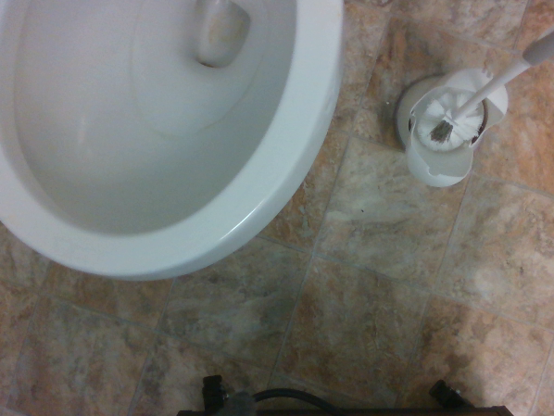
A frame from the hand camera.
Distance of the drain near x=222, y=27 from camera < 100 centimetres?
yes
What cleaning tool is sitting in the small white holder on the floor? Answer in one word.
Brush
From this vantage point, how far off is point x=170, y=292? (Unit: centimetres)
90.4
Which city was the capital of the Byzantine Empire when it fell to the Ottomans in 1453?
The capital was Constantinople, which is now Istanbul.
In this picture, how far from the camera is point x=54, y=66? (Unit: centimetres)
62.8
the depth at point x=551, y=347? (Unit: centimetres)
88.2
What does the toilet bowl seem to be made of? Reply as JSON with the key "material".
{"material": "porcelain"}
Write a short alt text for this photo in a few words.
Toilet bowl and brush on tiled-look floor
